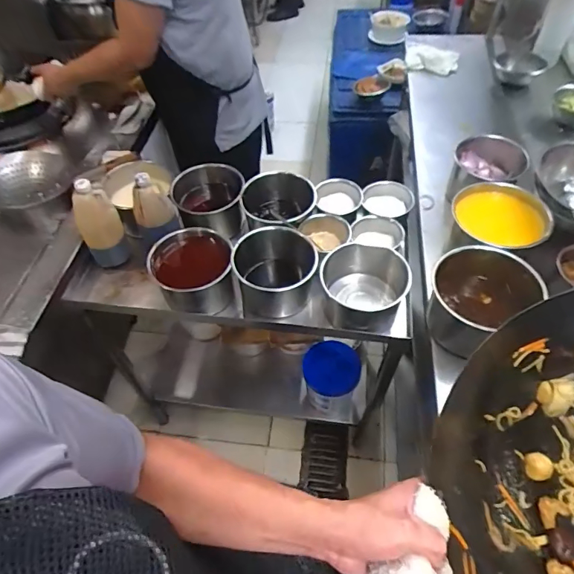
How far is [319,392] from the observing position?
123.0 cm

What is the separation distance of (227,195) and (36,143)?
63.5 centimetres

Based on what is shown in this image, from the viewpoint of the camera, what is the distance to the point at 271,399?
1478 mm

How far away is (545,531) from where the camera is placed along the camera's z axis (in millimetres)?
509

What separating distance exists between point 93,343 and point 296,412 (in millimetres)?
693

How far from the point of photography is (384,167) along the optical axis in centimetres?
206.1

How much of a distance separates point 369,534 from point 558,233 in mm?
773

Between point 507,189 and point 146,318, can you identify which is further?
point 146,318

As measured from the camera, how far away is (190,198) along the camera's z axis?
1.136m

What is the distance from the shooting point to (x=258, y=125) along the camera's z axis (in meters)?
1.385

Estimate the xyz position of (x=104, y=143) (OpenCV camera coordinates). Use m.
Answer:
(-0.636, -0.501, 1.464)

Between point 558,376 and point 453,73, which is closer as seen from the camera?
point 558,376

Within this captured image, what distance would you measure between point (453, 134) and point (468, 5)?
1322mm

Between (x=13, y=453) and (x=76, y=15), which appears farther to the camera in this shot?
(x=76, y=15)

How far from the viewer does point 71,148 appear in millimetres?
1422

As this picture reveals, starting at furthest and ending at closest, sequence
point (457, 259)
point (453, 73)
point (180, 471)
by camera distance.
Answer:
point (453, 73), point (457, 259), point (180, 471)

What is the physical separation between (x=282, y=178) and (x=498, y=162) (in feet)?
1.765

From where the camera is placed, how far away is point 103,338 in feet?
4.261

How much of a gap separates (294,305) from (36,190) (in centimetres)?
87.4

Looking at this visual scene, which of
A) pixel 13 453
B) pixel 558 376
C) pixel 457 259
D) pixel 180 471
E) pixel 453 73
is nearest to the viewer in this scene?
pixel 13 453

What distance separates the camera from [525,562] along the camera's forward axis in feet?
1.607

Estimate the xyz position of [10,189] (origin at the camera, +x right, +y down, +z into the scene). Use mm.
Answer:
(-807, -283, 1224)

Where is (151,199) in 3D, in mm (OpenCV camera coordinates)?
(-307, -198, 950)
